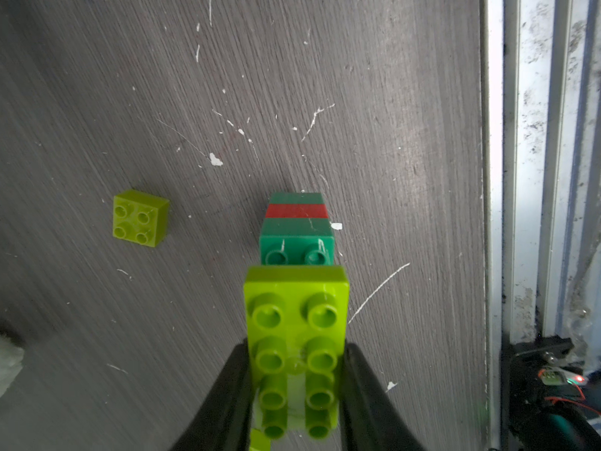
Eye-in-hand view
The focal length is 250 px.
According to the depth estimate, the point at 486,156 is 0.19 m from the camera.
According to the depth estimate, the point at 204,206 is 0.20 m from the camera.
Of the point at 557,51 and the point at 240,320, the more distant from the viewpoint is the point at 240,320.
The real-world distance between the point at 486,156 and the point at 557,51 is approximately 0.07 m.
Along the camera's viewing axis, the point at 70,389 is 0.27 m out.
